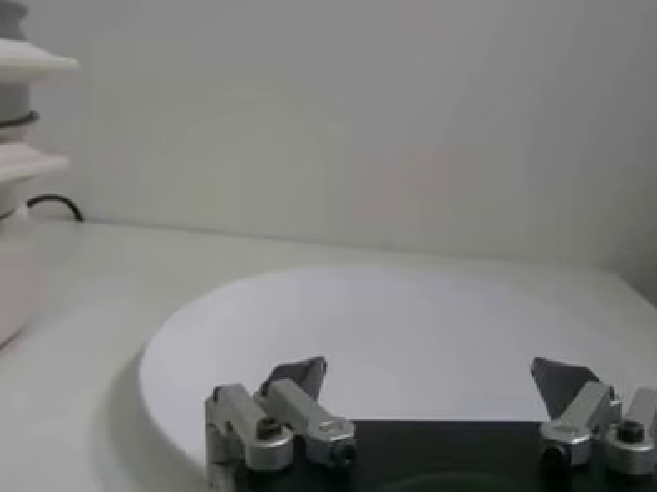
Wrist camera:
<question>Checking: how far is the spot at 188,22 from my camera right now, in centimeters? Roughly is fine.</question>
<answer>61 cm</answer>
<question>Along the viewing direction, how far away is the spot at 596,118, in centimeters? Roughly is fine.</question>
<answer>58 cm</answer>
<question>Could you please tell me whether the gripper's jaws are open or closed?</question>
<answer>They are open.</answer>
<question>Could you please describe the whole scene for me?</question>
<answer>The view shows a pale surface in front of a plain, light-coloured wall, with a big white circular item lying in the middle. A robot gripper in black and silver reaches in from the bottom edge. At the left edge, part of a white and grey ridged object is visible, with a dark curved cable near it.</answer>
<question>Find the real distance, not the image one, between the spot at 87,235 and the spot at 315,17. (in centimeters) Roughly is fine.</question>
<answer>34 cm</answer>
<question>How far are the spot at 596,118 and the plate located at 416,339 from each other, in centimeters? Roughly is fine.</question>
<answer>35 cm</answer>
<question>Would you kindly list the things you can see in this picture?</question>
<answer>I can see a large round white disc that looks like a plate, a gripper with two metal fingers, part of a white and grey ridged object, and a short piece of black cable.</answer>
